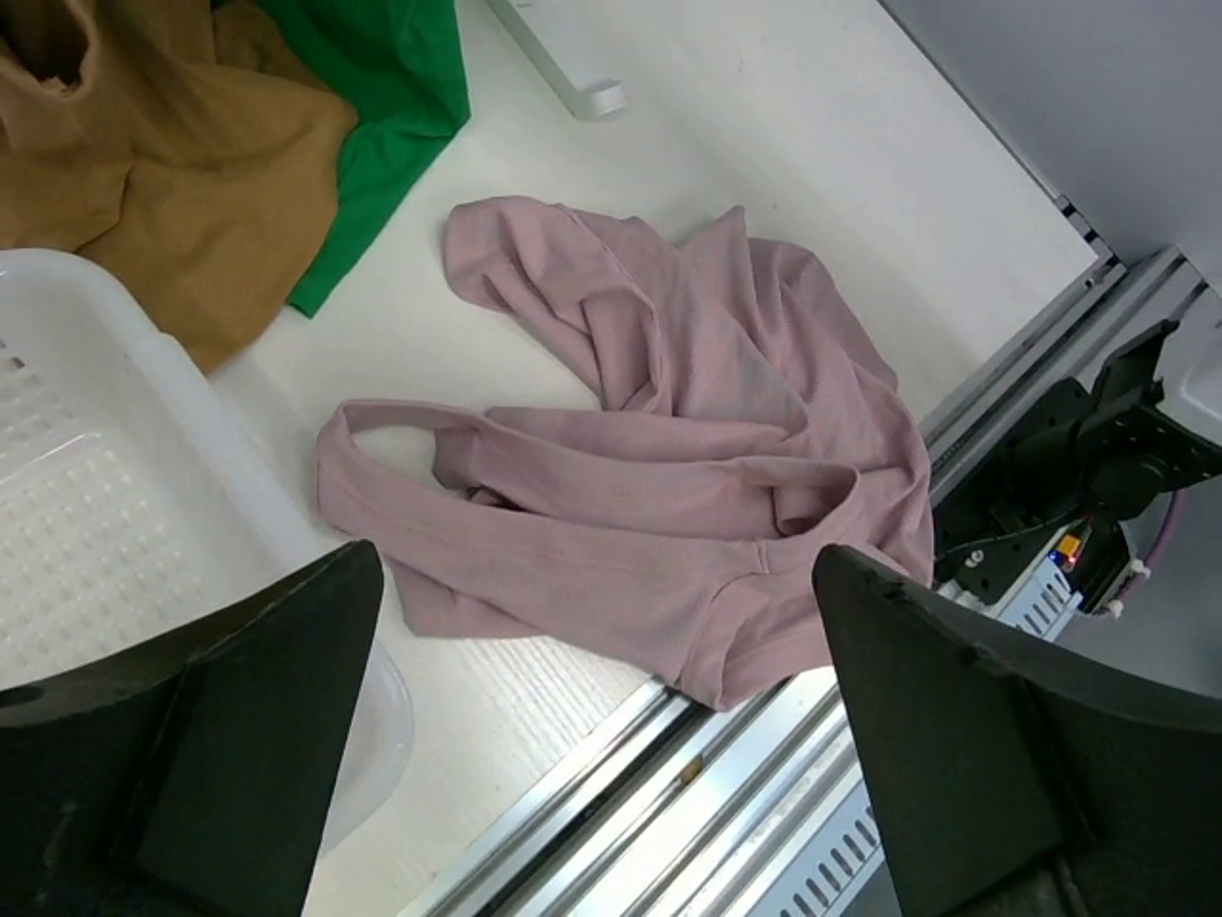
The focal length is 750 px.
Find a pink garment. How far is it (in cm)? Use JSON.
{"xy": [646, 530], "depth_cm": 41.7}
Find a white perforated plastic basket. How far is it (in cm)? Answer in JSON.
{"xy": [146, 516], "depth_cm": 36.9}
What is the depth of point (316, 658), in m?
0.115
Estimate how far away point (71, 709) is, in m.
0.067
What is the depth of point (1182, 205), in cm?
63.6
